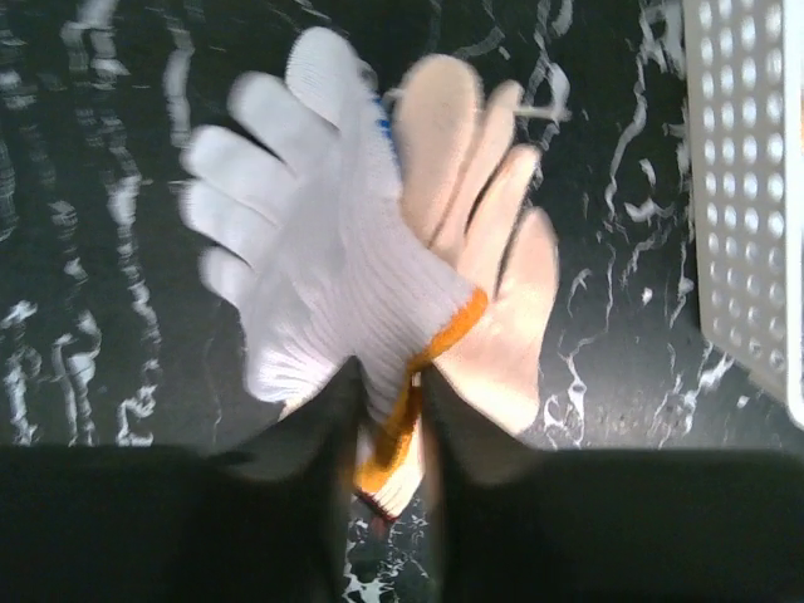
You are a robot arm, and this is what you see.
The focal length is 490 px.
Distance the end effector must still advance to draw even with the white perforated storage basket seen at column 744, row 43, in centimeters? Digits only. 12.4
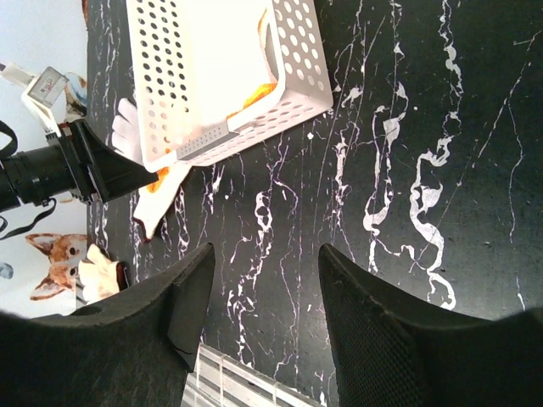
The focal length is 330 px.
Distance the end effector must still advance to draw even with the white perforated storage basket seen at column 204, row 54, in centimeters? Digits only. 33.8
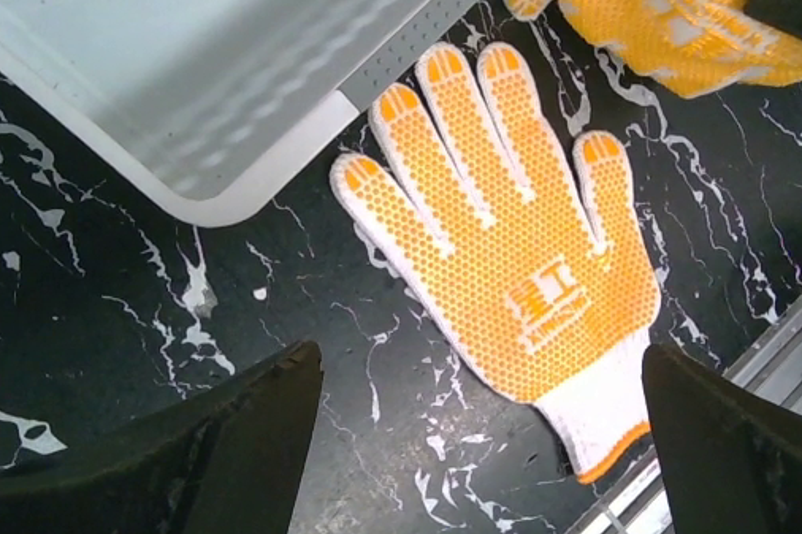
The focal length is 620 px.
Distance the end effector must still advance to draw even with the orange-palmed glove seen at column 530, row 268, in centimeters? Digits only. 12.8
